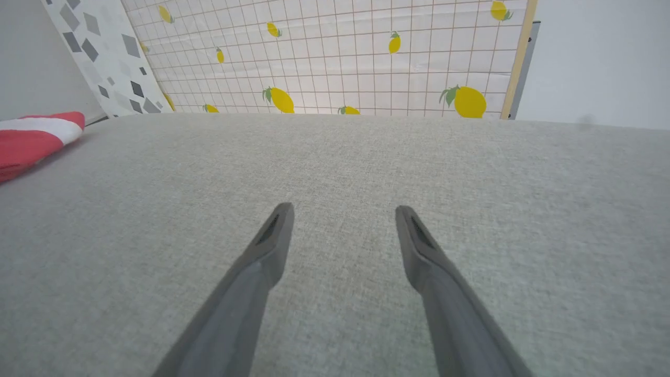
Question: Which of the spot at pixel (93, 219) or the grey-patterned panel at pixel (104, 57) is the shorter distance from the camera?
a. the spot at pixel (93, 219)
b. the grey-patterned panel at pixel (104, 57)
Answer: a

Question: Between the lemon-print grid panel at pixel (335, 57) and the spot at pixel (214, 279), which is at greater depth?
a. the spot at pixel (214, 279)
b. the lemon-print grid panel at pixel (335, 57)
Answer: b

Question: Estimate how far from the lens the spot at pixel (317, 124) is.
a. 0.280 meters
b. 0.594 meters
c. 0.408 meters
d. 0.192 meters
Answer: a

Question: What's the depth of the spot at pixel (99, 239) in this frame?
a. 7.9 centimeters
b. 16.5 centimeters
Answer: b

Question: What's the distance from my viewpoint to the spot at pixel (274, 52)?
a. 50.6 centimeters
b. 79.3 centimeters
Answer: b

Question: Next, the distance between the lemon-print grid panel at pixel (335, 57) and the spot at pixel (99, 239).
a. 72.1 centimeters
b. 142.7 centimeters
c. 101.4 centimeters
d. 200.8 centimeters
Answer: a

